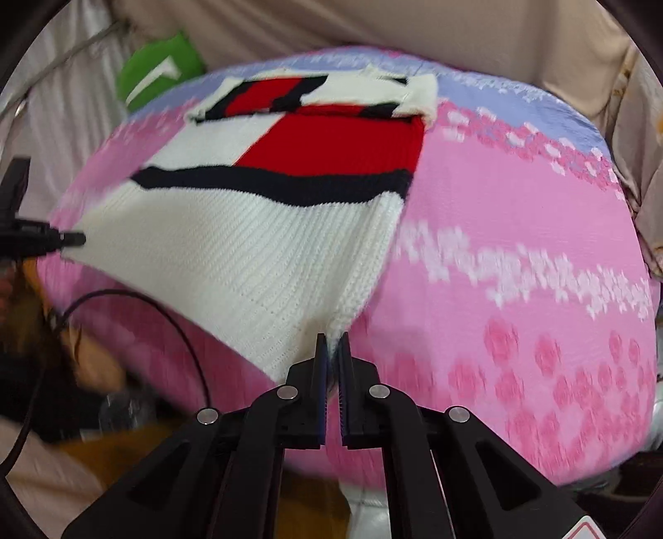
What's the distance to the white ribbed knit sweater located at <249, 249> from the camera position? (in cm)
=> Depth: 18.7 cm.
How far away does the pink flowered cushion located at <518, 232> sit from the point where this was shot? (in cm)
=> Around 22.9 cm.
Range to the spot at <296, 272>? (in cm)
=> That's 17.5 cm.
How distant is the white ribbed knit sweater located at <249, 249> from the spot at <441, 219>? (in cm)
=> It's about 18.6 cm.
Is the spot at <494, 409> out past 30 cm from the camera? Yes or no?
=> No.
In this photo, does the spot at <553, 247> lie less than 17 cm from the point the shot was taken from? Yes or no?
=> No.
